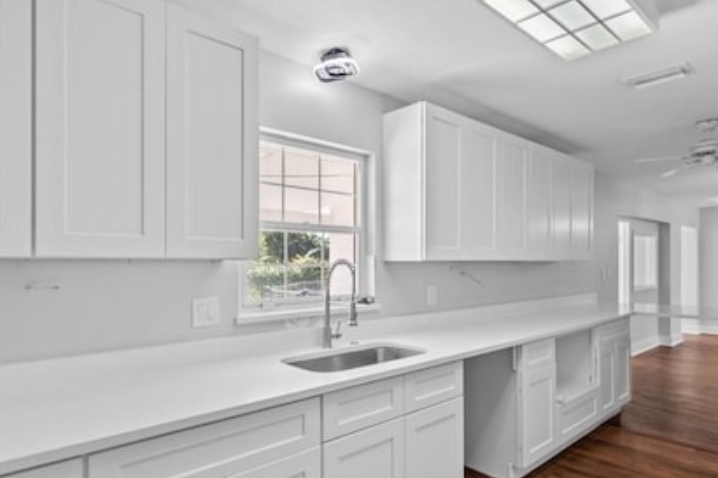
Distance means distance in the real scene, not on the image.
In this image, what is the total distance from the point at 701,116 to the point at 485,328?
2173mm

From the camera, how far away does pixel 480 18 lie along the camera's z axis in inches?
86.1

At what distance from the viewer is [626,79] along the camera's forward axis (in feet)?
9.49

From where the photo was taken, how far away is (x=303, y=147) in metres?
2.63

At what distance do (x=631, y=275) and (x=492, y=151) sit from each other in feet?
14.5

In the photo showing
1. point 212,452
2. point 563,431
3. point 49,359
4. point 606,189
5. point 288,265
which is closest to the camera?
point 212,452

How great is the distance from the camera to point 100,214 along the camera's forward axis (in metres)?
1.53

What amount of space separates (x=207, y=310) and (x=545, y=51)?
2.09m

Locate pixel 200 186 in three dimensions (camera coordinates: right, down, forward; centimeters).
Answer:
(-59, -19, 178)

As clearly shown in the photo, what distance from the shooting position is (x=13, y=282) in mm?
1587

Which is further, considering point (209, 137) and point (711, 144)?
point (711, 144)

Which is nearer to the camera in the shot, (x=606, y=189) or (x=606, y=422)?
(x=606, y=422)

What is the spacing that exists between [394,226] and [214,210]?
129 centimetres

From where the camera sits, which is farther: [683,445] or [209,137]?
[683,445]

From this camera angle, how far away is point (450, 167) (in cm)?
298

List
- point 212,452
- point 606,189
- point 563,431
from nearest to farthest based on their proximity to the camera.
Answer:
point 212,452
point 563,431
point 606,189

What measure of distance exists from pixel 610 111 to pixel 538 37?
4.95ft

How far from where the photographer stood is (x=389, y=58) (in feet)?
8.41

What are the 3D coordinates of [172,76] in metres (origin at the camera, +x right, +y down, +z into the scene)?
(-0.66, -0.56, 1.72)

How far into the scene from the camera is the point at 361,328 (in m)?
2.71

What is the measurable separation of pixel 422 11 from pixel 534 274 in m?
2.93

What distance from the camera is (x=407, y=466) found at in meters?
1.99

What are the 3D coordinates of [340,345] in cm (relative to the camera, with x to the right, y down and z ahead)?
(-10, 57, 247)
